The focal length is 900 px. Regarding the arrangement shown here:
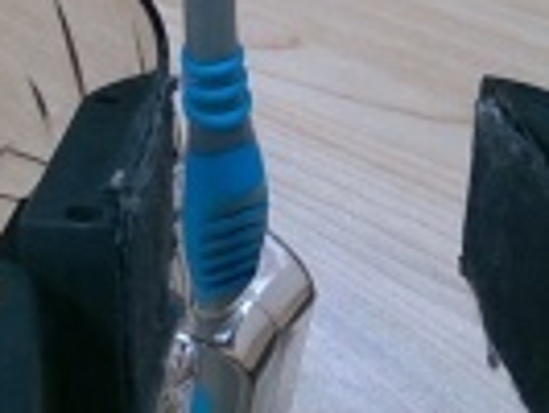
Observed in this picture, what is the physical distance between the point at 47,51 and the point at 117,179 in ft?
0.41

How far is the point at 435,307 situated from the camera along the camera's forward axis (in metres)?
0.24

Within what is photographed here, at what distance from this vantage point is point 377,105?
27.8cm

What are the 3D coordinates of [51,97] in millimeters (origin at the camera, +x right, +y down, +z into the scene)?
(-52, -26, 207)

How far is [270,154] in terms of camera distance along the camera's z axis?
26.8 centimetres

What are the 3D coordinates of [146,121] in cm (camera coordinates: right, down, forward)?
(-1.3, -0.9, 9.1)

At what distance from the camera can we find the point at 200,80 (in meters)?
0.09

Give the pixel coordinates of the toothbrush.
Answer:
(220,183)

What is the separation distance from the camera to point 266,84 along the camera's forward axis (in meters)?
0.28

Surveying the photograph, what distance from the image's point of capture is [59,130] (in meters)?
0.22

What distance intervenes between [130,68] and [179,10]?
128mm

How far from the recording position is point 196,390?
0.16 meters

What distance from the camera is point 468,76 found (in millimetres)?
284

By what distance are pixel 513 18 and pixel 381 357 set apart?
5.22 inches

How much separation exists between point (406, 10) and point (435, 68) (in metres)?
0.03
